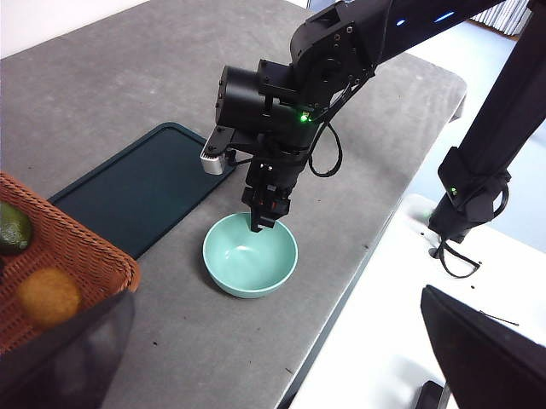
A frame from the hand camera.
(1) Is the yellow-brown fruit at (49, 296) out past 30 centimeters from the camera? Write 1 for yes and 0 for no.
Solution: 1
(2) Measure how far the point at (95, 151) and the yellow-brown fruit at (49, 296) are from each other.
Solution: About 28.9 centimeters.
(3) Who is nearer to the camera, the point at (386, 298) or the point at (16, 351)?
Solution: The point at (16, 351) is closest.
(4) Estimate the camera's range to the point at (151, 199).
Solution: 58.3 centimeters or so.
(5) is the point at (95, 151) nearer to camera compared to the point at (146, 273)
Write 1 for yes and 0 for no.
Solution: 0
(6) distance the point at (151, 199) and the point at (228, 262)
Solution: About 15.9 centimeters.
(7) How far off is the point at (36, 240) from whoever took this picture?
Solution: I'd say 50.1 centimeters.
